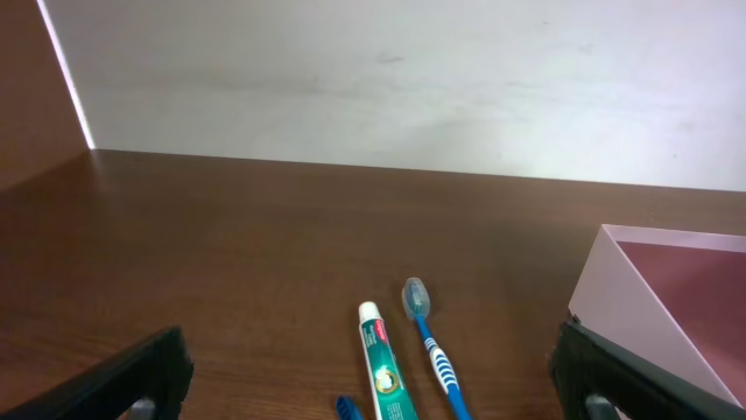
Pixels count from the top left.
Quick one: left or right to line the gripper up with the toothbrush located at 415,299? -> right
Camera directions only: what left/right, up/down and forward/back move takes the toothbrush located at 415,299 to the white cap located at 368,313? In centimetres, please. -> left by 4.0 centimetres, down by 0.7 centimetres, back by 1.9 centimetres
